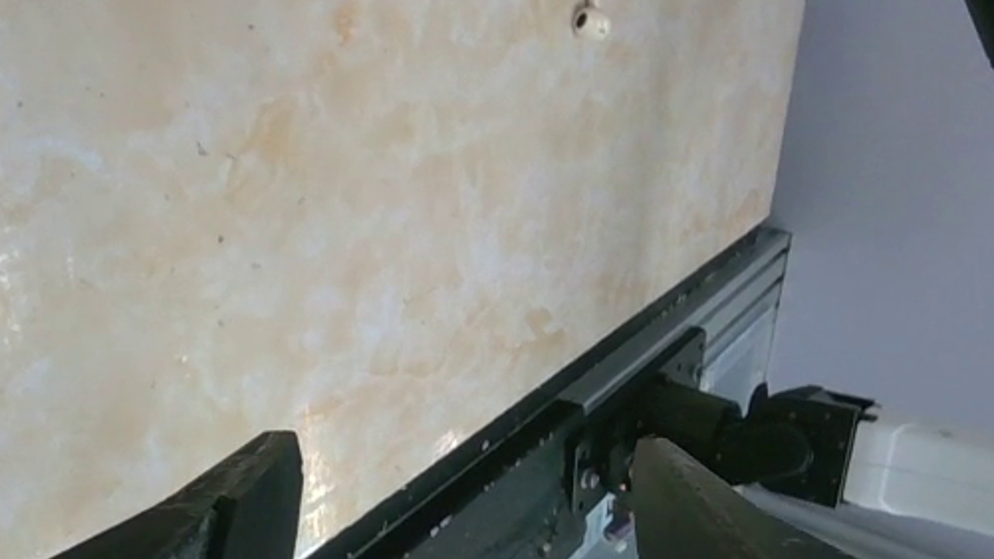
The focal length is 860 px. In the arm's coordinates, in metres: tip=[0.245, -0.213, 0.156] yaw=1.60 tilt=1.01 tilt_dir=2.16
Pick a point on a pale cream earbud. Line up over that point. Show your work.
Pale cream earbud: at (590, 22)
Where the gripper would land: (28, 294)
Gap right in the image: about 0.282 m
Gap up in the image: about 0.062 m
Image right, in the arm's axes = (cos(yaw), sin(yaw)) = (cos(1.60), sin(1.60)) = (-0.029, 1.000)
Image up, in the arm's axes = (-sin(yaw), cos(yaw)) = (-1.000, -0.029)
Move = gap right * image right + gap up * image up = 0.282 * (-0.029, 1.000) + 0.062 * (-1.000, -0.029) = (-0.070, 0.280) m
Target = tip + move = (0.245, -0.213) + (-0.070, 0.280) = (0.175, 0.067) m
Distance to move = sqrt((-0.070)^2 + 0.280^2) = 0.289 m
Lined up to begin with (within 0.02 m)? 0.289 >= 0.02, so no
